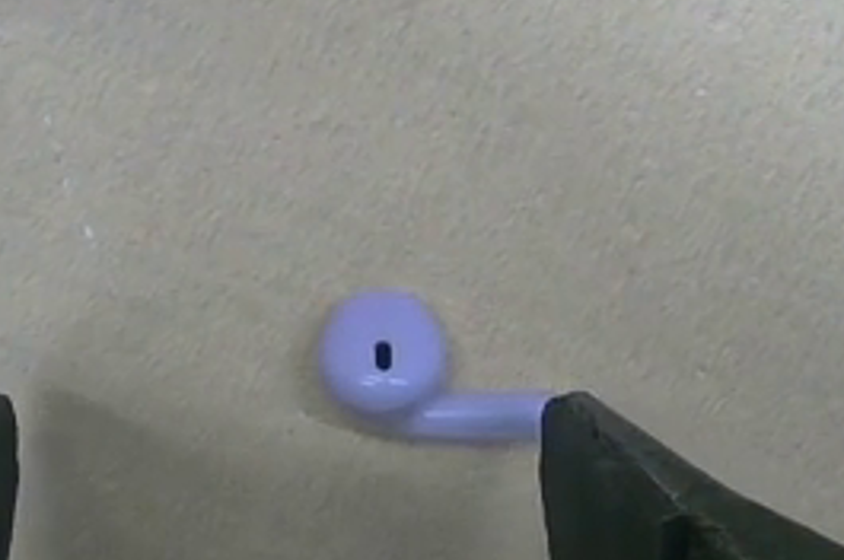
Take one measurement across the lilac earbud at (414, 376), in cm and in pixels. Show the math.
Real size: about 2.8 cm
Opposite edges: (331, 315), (500, 440)
Size in pixels = sqrt((500 - 331)^2 + (440 - 315)^2) = 210 px
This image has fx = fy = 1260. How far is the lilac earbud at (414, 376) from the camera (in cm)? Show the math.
Distance = focal length * real size / size in pixels = 1260 * 2.8 / 210 = 16.8 cm
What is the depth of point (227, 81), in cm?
15.8
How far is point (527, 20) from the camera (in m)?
0.158
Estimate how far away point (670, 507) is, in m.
0.105
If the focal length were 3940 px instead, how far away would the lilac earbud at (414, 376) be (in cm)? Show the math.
Distance = focal length * real size / size in pixels = 3940 * 2.8 / 210 = 52.5 cm
